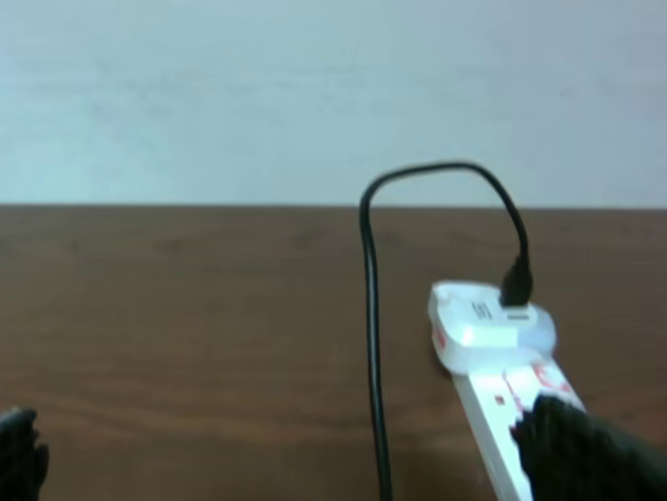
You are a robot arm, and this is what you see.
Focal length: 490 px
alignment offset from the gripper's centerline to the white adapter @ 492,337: Right 0.137m; down 0.089m.
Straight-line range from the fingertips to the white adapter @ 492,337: 0.244m.
